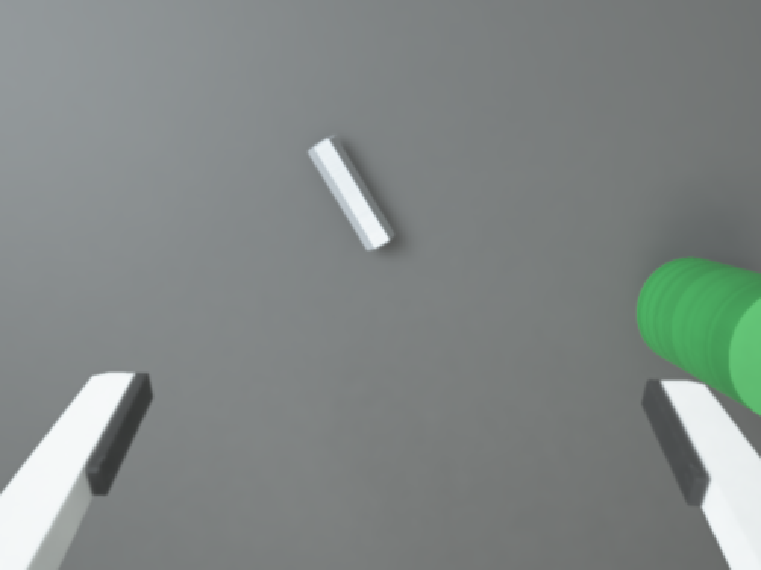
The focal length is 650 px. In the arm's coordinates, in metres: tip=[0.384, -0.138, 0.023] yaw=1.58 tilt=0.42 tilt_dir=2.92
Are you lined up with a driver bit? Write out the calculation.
Driver bit: pixel (350, 193)
Where the gripper would land: (370, 296)
Error right in the image ≈ -0.006 m
Error up in the image ≈ 0.032 m
Image right, in the arm's axes = (cos(yaw), sin(yaw)) = (cos(1.58), sin(1.58)) = (-0.009, 1.000)
Image up, in the arm's axes = (-sin(yaw), cos(yaw)) = (-1.000, -0.009)
Move = error right × image right + error up × image up = -0.006 × (-0.009, 1.000) + 0.032 × (-1.000, -0.009) = (-0.032, -0.006) m
Target = tip + move = (0.384, -0.138) + (-0.032, -0.006) = (0.352, -0.144) m
Length of the move = √((-0.032)² + (-0.006)²) = 0.033 m
Lined up (within 0.02 m)? 0.033 ≥ 0.02, so no
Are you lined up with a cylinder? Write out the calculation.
Cylinder: pixel (752, 337)
Where the gripper would land: (370, 296)
Error right in the image ≈ 0.089 m
Error up in the image ≈ -0.001 m
Image right, in the arm's axes = (cos(yaw), sin(yaw)) = (cos(1.58), sin(1.58)) = (-0.009, 1.000)
Image up, in the arm's axes = (-sin(yaw), cos(yaw)) = (-1.000, -0.009)
Move = error right × image right + error up × image up = 0.089 × (-0.009, 1.000) + (-0.001) × (-1.000, -0.009) = (0.000, 0.089) m
Target = tip + move = (0.384, -0.138) + (0.000, 0.089) = (0.384, -0.049) m
Length of the move = √(0.000² + 0.089²) = 0.089 m
Lined up (within 0.02 m)? 0.089 ≥ 0.02, so no
